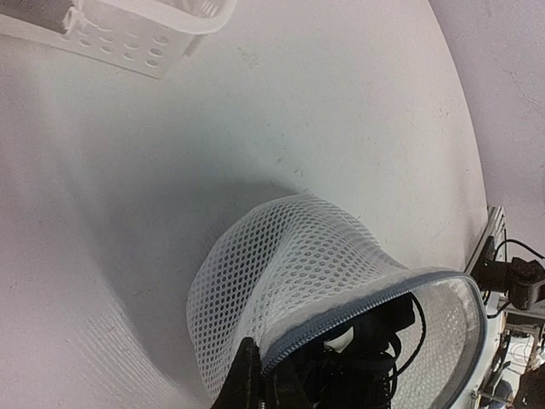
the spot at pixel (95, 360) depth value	152 mm.
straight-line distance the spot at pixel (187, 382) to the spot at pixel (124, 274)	97 mm.
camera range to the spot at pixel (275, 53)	227 mm.
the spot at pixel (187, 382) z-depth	186 mm.
